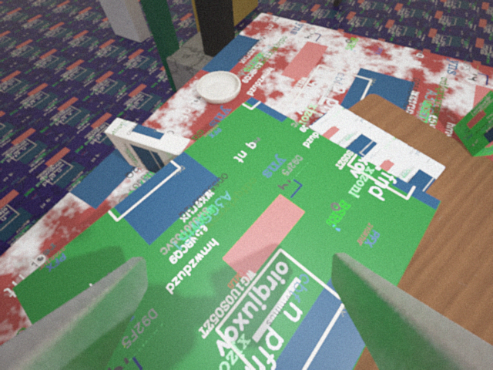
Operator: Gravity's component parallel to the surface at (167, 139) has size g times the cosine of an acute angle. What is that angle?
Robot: 90 deg
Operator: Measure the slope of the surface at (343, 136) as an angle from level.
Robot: 0 deg
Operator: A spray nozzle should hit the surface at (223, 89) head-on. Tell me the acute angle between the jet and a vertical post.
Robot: 0 deg
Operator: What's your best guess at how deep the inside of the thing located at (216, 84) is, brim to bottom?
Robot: 1.2 cm
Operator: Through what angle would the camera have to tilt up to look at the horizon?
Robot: 59 deg
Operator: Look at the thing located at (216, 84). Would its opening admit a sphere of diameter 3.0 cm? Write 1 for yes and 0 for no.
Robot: 1
